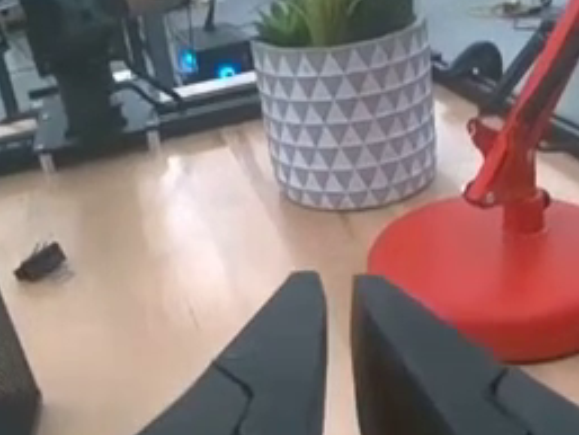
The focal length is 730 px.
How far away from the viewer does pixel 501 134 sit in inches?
14.65

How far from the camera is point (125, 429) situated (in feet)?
1.19

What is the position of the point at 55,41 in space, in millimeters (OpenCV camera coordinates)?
(-179, -134, 550)

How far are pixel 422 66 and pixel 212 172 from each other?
0.720ft

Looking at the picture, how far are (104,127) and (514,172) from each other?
453 millimetres

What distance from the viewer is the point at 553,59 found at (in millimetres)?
354

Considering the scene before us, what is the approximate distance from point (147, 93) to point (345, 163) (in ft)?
1.04

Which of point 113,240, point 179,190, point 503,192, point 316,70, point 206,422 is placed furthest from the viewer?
point 179,190

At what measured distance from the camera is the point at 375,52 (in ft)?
1.61

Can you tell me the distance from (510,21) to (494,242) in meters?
4.00

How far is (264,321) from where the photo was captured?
86 millimetres

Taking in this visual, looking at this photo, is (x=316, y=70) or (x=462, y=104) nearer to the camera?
(x=316, y=70)

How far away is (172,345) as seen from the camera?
1.388ft

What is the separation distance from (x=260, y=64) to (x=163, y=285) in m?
0.17

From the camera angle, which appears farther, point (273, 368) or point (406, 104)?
point (406, 104)

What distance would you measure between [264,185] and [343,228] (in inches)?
4.27

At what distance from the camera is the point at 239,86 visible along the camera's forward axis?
31.73 inches

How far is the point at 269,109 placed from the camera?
0.54 meters

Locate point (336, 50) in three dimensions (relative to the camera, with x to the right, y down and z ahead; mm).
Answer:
(32, -112, 488)

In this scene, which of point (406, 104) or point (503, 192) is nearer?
point (503, 192)

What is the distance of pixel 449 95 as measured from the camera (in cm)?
73.7

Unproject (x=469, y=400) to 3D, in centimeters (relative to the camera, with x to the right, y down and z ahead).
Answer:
(1.7, 1.7, 6.8)

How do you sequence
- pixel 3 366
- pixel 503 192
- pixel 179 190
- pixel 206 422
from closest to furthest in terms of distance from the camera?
1. pixel 206 422
2. pixel 3 366
3. pixel 503 192
4. pixel 179 190
